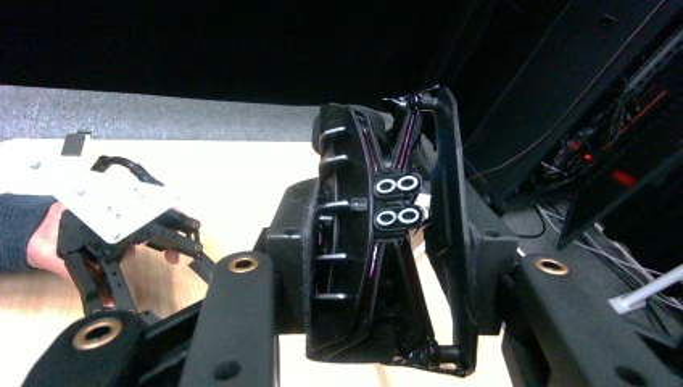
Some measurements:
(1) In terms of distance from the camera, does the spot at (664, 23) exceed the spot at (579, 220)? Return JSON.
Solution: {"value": false}
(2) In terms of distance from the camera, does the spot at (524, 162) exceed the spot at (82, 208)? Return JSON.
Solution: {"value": true}
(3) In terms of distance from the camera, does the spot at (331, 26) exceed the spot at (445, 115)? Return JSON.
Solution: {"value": true}
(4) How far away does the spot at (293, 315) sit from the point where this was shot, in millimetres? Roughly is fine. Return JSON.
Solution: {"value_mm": 77}
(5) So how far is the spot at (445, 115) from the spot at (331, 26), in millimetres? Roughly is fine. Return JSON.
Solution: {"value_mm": 1371}
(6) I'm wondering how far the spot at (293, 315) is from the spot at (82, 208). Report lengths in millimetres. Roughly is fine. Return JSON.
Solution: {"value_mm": 221}
